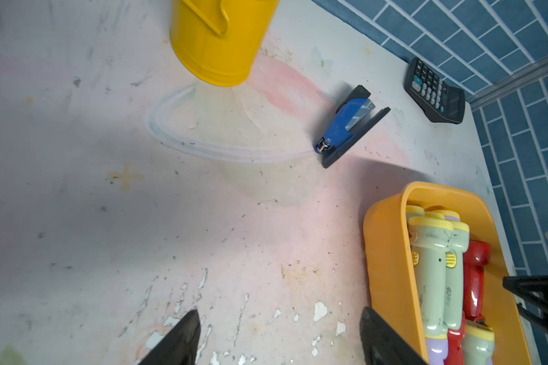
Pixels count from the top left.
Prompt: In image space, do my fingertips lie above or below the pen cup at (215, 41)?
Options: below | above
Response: below

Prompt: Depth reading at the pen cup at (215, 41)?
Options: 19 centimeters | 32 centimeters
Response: 19 centimeters

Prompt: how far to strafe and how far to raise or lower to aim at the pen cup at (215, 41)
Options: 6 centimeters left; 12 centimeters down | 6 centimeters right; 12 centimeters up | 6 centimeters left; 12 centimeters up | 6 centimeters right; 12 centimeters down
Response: 6 centimeters left; 12 centimeters up

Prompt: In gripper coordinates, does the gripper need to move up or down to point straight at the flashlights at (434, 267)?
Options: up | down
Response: down

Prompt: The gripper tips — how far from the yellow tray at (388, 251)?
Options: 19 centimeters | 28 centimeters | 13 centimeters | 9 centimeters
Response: 19 centimeters

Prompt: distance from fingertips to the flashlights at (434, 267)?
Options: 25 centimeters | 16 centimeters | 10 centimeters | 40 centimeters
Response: 25 centimeters

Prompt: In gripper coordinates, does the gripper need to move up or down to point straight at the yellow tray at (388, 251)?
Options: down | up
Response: down

